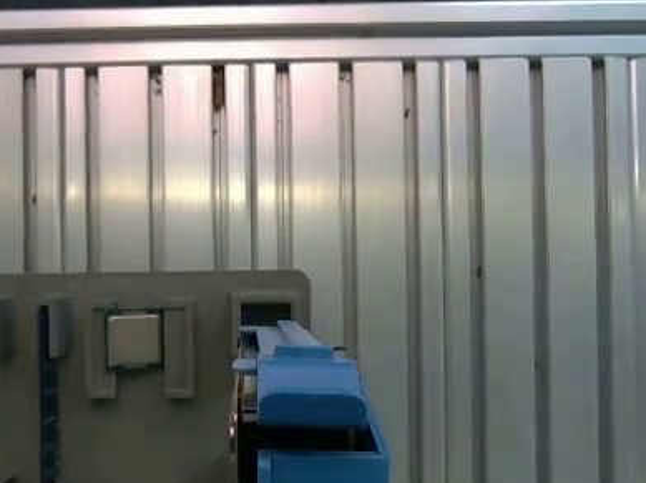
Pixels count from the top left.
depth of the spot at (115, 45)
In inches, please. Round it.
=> 16 inches.
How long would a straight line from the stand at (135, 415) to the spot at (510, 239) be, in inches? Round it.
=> 10 inches.
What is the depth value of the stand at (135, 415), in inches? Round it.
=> 15 inches.
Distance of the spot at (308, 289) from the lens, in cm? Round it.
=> 41 centimeters.
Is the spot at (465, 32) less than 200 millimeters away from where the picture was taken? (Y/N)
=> N.
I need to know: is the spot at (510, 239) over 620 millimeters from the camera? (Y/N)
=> N.
